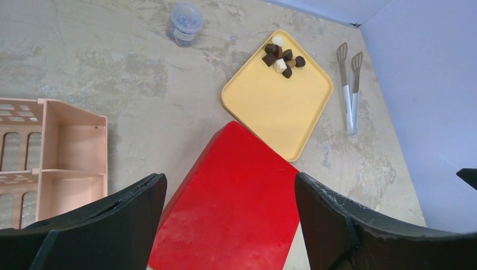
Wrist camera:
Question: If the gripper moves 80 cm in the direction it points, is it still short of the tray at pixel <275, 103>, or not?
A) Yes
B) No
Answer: B) No

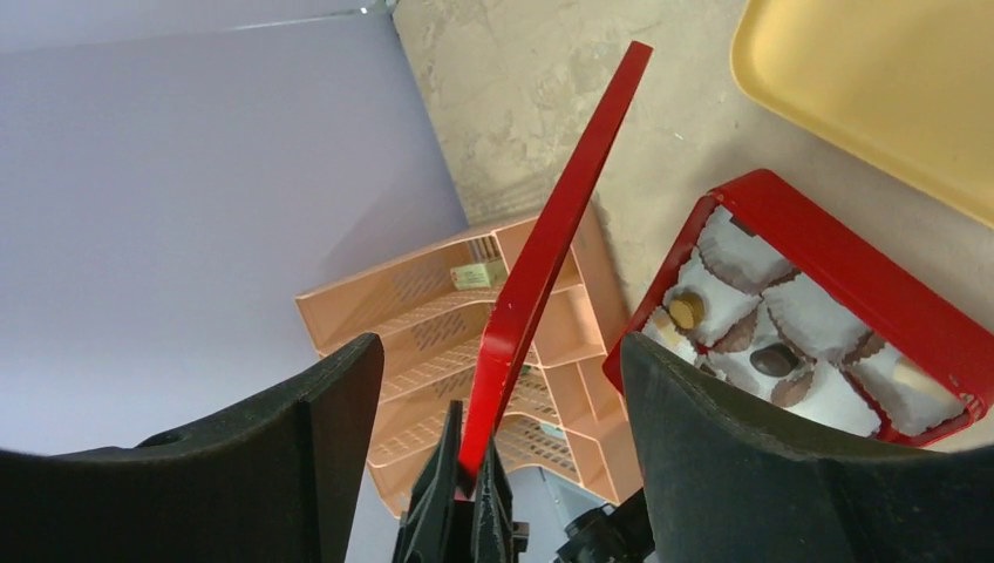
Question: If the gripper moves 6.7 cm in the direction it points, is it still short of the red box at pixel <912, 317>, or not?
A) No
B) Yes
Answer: B) Yes

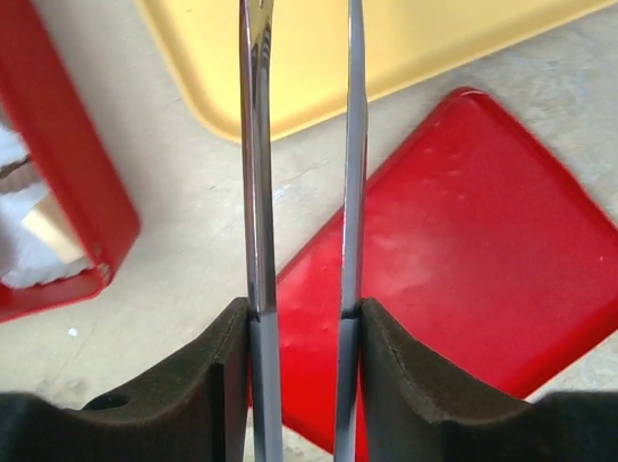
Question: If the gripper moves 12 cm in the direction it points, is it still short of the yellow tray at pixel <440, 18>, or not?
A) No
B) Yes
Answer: B) Yes

